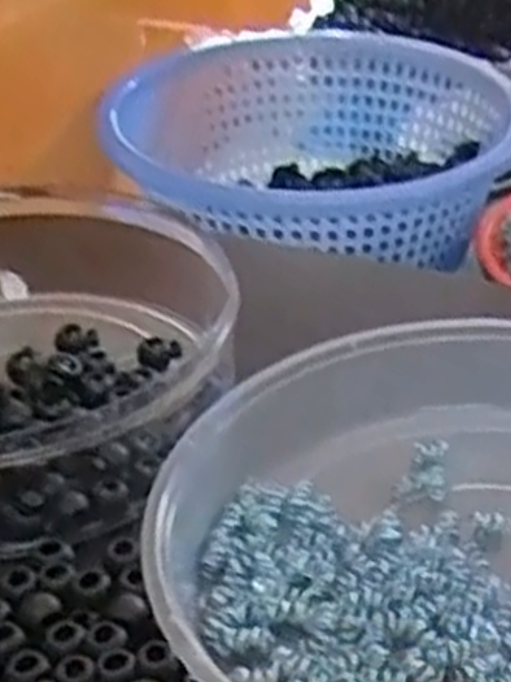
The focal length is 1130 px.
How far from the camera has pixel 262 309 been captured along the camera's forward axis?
60.3 centimetres

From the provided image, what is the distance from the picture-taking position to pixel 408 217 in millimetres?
689

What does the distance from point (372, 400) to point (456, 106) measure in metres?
0.45

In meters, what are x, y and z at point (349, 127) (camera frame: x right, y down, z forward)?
(0.075, -0.168, 0.918)

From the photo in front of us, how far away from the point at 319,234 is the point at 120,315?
0.17m

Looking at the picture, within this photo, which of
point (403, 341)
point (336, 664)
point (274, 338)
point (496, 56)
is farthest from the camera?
point (496, 56)

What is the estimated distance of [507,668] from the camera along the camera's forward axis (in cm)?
34.9

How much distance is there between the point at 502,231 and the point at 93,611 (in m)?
0.50

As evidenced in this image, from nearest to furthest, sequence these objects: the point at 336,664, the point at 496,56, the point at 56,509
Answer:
the point at 336,664
the point at 56,509
the point at 496,56

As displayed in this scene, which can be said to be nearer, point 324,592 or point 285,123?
point 324,592

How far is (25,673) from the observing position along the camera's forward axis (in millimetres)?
359

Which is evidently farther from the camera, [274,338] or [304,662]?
[274,338]

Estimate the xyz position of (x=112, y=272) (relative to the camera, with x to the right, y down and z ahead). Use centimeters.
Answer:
(-7.2, -3.4, 58.1)

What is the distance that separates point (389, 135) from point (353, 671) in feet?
2.03

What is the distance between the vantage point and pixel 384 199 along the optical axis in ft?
2.21

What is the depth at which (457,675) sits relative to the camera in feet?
1.15

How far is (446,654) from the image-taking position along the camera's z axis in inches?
14.05

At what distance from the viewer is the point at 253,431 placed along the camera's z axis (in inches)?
17.90

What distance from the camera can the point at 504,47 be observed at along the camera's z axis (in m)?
1.06

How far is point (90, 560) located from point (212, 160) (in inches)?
21.48

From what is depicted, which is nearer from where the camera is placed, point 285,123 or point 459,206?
point 459,206

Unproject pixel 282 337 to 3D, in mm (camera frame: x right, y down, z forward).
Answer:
(15, -2, 609)

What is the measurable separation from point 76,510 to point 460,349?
0.561 ft
